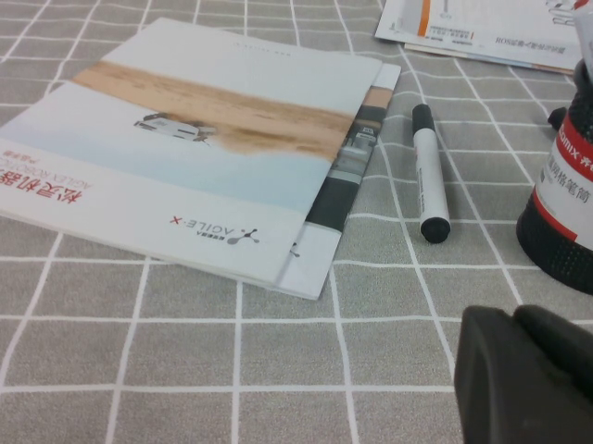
Q: What is the depth value of the stray marker (cm)? Not visible? Then just say N/A.
A: approximately 33.3cm
Q: Distance, point x=267, y=289 to the scale at x=24, y=191 (cm)? Not visible? Then just say N/A.
A: N/A
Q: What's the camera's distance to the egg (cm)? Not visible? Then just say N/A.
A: N/A
Q: How far apart are point x=30, y=78 and point x=100, y=147 in real space, point to point (cm)?
A: approximately 13.3cm
